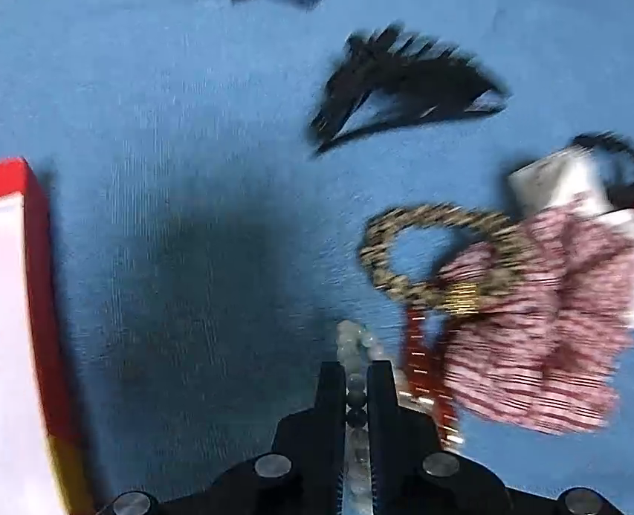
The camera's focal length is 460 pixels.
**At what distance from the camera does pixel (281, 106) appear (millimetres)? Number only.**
224

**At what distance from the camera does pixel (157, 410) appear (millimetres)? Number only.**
154

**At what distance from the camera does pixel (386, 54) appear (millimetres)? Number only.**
196

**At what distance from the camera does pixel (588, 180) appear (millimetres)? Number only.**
163

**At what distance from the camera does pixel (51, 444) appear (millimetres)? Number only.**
116

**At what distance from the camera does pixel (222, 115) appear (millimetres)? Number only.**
218

